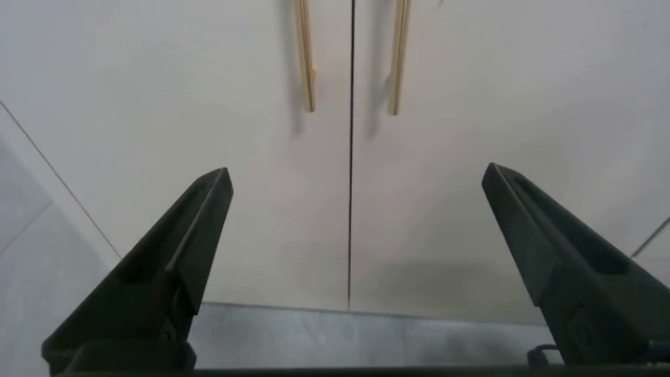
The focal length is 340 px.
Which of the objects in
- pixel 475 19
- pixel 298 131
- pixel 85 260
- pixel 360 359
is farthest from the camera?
pixel 360 359

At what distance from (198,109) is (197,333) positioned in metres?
0.596

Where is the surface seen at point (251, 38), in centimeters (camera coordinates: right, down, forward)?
(-7.4, -13.4, 29.7)

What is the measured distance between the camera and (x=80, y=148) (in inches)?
15.28

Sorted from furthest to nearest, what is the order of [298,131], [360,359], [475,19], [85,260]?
[360,359], [85,260], [298,131], [475,19]

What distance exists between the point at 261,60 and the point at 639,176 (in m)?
0.444

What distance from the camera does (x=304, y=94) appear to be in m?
0.310

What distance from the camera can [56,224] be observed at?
484 mm

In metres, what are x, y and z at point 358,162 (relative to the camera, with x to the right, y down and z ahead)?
(0.026, -0.033, 0.394)

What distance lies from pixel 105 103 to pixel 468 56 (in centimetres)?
36.2

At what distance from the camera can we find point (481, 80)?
316 millimetres

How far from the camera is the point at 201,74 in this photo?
0.322m

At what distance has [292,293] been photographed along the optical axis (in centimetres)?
62.0

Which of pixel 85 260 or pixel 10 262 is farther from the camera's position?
pixel 85 260

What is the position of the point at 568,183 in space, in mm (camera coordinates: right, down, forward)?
(280, -9, 403)

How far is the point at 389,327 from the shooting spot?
30.00 inches

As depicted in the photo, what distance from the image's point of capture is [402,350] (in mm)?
730

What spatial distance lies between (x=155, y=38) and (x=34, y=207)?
33.1cm

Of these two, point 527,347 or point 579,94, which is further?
point 527,347

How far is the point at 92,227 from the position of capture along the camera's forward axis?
49.2cm

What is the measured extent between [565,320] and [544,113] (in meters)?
0.317

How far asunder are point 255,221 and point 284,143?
0.146 m

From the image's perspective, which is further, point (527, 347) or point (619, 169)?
point (527, 347)
